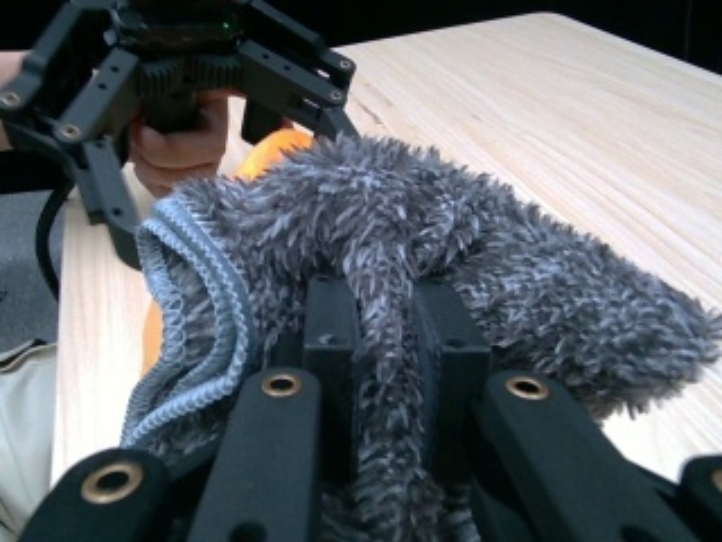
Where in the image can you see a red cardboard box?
I can't find the red cardboard box in this picture.
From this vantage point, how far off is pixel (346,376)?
In this image, the depth of pixel (346,376) is roughly 7.3 centimetres.
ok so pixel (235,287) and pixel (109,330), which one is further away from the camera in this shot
Of the pair pixel (235,287) and pixel (109,330), the one farther out is pixel (109,330).
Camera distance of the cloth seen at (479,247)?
The camera is separated from the cloth seen at (479,247) by 10.1 centimetres.
